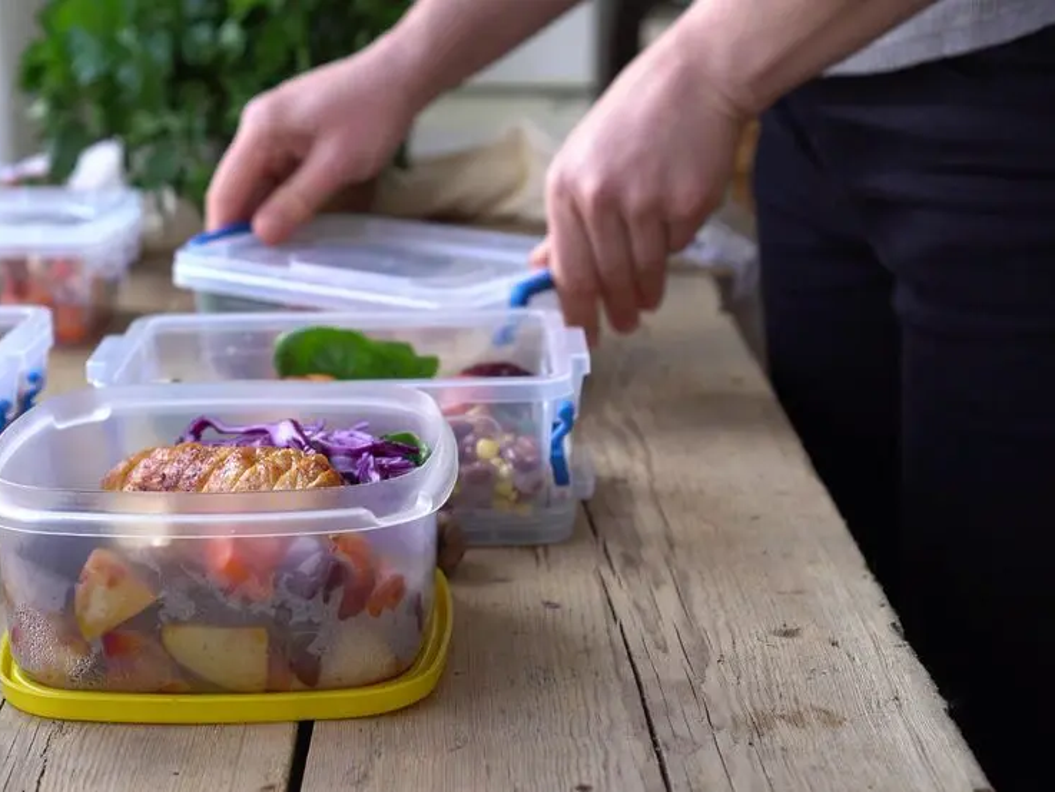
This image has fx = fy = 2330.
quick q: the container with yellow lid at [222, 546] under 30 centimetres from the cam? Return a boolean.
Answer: false
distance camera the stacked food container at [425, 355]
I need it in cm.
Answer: Approximately 102.0 centimetres.
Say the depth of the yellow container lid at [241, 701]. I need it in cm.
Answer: 76.2 centimetres.
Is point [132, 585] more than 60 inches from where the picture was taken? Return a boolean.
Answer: false
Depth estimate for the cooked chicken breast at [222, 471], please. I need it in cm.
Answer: It's roughly 77.9 centimetres from the lens.
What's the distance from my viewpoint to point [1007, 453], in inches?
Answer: 38.6 inches.
